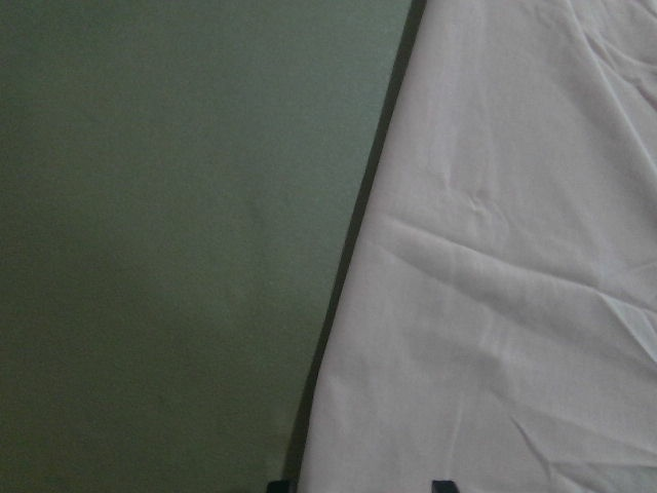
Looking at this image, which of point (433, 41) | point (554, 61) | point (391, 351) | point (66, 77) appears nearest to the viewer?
point (66, 77)

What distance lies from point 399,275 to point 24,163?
12.7 centimetres

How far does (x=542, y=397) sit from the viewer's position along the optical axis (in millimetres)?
192

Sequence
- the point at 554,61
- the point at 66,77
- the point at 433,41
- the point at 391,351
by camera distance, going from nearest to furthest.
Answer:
the point at 66,77 < the point at 391,351 < the point at 433,41 < the point at 554,61

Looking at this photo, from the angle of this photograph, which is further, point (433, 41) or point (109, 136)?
point (433, 41)

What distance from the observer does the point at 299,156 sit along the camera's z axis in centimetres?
17.0

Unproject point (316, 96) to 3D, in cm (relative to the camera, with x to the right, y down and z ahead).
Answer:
(-0.4, -5.6, 17.5)

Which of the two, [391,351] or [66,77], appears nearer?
[66,77]

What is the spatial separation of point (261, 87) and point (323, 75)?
0.081ft

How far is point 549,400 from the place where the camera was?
193 millimetres

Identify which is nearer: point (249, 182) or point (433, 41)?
point (249, 182)

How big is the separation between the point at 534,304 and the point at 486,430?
54 millimetres

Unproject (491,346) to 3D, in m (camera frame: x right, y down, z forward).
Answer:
(0.063, 0.038, 0.187)

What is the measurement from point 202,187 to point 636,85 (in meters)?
0.21

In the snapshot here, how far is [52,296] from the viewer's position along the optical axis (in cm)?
13.9

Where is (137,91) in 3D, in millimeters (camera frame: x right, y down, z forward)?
(-62, -51, 154)

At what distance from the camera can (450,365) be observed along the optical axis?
179mm

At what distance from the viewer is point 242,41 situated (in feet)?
0.55

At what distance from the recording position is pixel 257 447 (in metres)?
0.15

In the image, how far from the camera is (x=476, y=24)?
0.20 m

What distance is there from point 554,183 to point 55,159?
0.19 meters

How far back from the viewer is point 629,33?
23.4cm

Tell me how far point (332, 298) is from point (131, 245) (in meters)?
0.07
